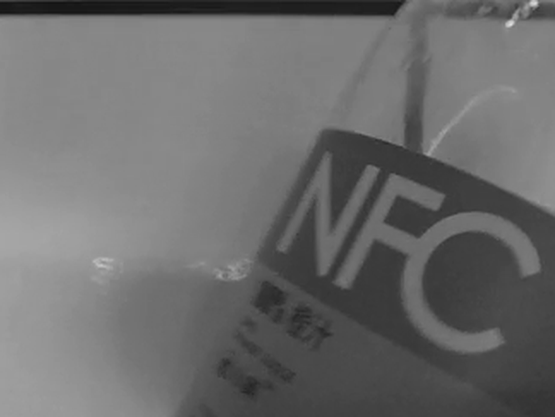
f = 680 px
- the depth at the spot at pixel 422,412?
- 3.3 inches
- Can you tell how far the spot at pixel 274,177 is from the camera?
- 5.7 inches
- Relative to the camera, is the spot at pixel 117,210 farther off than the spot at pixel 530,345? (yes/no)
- yes
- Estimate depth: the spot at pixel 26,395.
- 5.9 inches
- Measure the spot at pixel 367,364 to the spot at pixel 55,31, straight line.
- 4.1 inches
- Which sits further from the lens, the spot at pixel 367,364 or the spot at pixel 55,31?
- the spot at pixel 55,31
